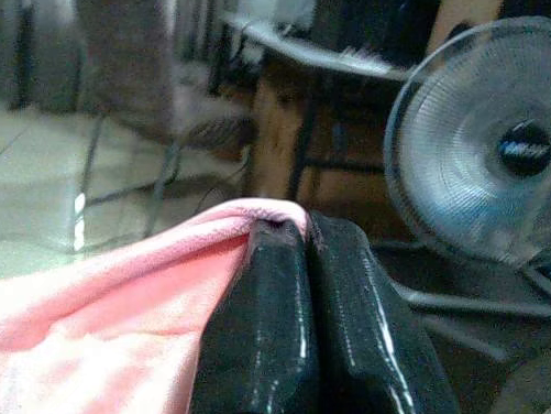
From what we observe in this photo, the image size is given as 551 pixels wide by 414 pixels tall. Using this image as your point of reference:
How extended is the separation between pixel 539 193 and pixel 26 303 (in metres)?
0.890

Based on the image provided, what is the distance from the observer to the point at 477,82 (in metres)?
0.805

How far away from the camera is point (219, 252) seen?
10.2 centimetres

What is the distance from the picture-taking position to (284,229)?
0.278 ft

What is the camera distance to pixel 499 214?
0.835 meters

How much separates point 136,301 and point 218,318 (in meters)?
0.051

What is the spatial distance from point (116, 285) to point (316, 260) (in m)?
0.059

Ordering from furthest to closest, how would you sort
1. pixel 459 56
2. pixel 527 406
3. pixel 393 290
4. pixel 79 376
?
pixel 527 406, pixel 459 56, pixel 79 376, pixel 393 290

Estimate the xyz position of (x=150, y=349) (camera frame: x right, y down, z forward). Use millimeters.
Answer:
(-28, 32, 100)

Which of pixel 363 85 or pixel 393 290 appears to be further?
pixel 363 85

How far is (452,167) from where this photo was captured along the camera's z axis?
826 millimetres

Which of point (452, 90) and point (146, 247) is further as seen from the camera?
point (452, 90)

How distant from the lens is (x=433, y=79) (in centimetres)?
80.7

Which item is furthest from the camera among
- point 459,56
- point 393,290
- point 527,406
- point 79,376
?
point 527,406

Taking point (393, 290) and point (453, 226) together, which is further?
point (453, 226)

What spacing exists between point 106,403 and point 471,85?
0.851m

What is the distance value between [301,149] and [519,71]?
430mm

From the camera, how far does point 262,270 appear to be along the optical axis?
69 millimetres

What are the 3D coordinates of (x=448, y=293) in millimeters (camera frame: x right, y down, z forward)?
(336, 168, 889)

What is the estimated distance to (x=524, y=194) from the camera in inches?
32.25

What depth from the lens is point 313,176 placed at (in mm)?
1164

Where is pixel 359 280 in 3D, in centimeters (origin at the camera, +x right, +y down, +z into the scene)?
(1.3, 1.1, 6.9)
